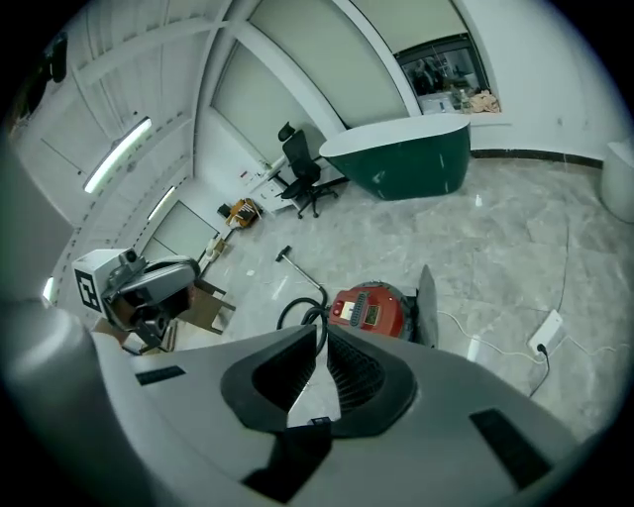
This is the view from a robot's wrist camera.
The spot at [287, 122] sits 154.9 centimetres from the camera.
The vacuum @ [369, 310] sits 44.6 centimetres from the camera.
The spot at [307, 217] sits 210.3 centimetres from the camera.
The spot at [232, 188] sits 377.3 centimetres from the camera.
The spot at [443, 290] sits 65.6 centimetres from the camera.
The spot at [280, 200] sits 246.4 centimetres from the camera.
